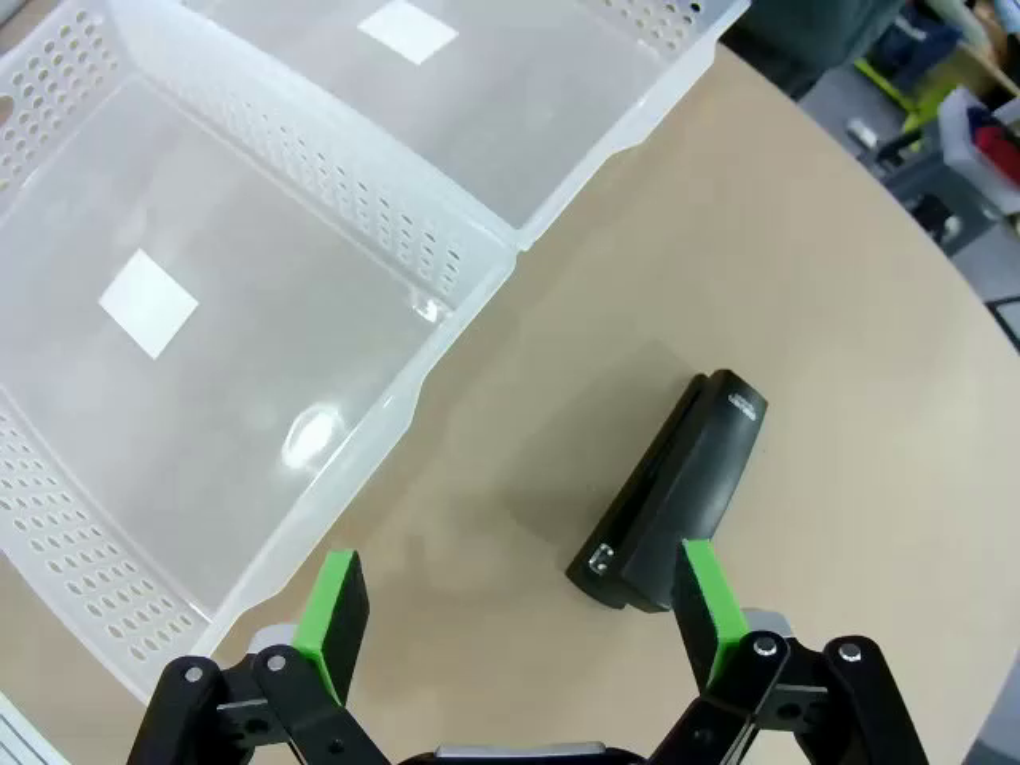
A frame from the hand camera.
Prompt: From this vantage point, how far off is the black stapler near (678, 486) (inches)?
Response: 8.9 in

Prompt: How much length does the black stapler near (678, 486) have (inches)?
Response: 4.7 in

